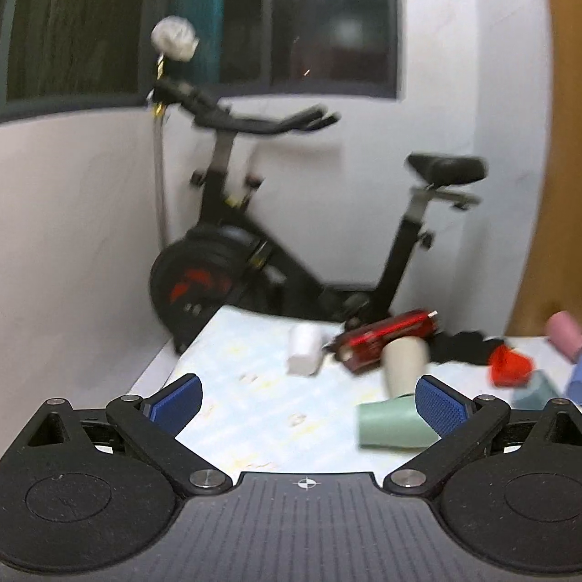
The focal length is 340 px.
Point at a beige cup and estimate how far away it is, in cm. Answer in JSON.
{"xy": [403, 361], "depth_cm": 47.0}
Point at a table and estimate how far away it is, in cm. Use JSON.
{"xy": [232, 354], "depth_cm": 60.5}
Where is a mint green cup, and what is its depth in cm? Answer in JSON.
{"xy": [390, 422], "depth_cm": 38.5}
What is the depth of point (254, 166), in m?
1.09
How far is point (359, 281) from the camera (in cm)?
120.4
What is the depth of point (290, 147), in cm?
104.4
